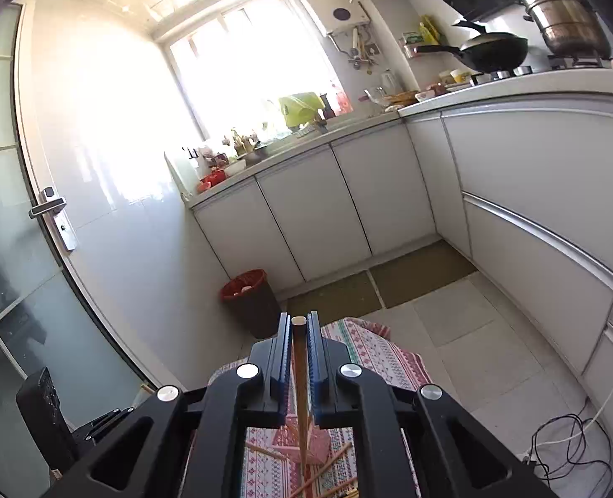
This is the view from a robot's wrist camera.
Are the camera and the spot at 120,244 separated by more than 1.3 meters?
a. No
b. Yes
a. No
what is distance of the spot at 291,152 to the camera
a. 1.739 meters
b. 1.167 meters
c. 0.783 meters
b. 1.167 meters
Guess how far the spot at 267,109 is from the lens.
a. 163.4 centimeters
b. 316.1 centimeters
a. 163.4 centimeters
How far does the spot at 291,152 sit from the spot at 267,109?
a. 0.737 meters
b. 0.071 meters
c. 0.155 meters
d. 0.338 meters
a. 0.737 meters
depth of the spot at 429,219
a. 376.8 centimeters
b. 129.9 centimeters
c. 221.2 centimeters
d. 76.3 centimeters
b. 129.9 centimeters
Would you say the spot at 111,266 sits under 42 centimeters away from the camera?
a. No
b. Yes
a. No
